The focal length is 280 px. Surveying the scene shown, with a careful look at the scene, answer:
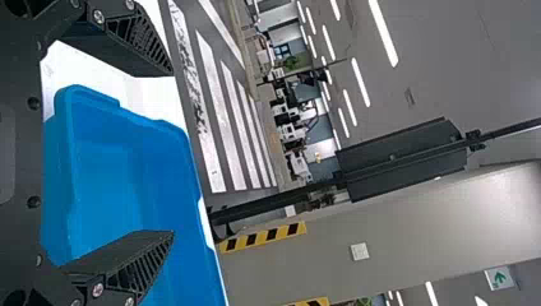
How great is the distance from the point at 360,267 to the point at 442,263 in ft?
2.040

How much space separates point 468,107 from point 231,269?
2.880m

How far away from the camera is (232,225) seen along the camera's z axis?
295.8 cm

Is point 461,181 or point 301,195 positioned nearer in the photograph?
point 301,195

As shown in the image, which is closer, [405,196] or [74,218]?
[74,218]

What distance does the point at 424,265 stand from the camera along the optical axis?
2169mm

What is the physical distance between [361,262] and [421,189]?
31.24 inches

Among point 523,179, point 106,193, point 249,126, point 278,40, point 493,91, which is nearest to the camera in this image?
point 106,193

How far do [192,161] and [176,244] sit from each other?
134mm

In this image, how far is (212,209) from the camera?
255.2 cm

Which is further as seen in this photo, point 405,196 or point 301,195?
point 405,196

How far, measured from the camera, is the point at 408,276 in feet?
7.152

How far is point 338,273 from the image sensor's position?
227.3 cm

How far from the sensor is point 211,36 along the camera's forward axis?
14.576ft

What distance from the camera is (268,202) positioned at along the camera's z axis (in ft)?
5.522

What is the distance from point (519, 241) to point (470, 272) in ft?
1.402

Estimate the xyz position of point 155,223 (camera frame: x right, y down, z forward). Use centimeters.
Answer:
(-18.7, 11.3, 43.2)

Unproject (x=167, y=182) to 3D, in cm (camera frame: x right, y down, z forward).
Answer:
(-17.3, 5.1, 44.7)

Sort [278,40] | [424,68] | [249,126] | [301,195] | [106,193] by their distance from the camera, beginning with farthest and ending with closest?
[278,40], [249,126], [424,68], [301,195], [106,193]

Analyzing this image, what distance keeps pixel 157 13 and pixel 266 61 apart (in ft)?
24.605

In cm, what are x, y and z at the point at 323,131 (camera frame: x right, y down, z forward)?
(154.3, -62.9, 882.2)

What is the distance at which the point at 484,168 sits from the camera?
2568mm

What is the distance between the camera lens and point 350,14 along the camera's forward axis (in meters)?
5.723
